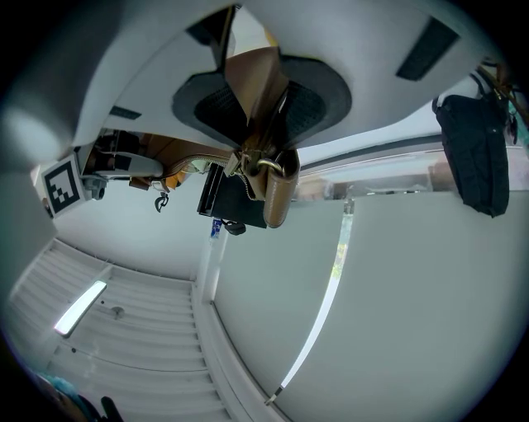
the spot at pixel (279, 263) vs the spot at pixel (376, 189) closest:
The spot at pixel (376, 189).
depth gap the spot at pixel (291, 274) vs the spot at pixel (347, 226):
183 mm.
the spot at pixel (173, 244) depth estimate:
2290 mm.
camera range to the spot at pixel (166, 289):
2024 mm.
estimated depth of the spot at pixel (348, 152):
748 mm.
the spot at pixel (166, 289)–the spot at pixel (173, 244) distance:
1030 mm.
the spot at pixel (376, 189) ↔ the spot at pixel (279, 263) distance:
871 mm.
